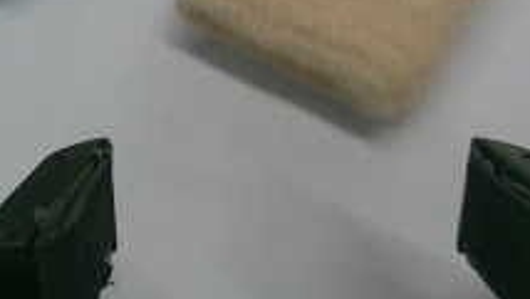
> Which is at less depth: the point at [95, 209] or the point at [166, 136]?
point at [95, 209]
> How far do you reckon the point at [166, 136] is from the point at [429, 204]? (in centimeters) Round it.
7
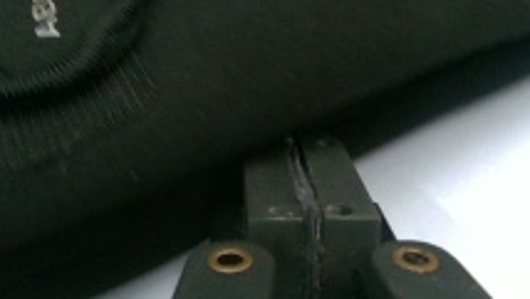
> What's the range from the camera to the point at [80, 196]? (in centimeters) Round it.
9
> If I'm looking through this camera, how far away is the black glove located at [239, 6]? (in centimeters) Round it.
11
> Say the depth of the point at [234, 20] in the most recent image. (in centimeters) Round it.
11
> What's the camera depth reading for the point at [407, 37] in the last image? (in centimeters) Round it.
10
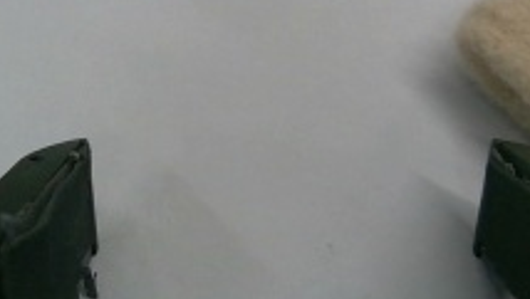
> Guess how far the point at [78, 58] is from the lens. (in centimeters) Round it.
12
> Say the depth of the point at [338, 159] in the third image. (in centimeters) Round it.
11
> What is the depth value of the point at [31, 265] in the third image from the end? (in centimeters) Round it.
6
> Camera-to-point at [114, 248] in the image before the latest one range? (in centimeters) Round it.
10
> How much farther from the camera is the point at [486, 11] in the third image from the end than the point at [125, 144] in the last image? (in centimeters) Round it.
5
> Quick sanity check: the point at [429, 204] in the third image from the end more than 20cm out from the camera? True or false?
False.
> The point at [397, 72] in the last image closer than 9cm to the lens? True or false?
False.
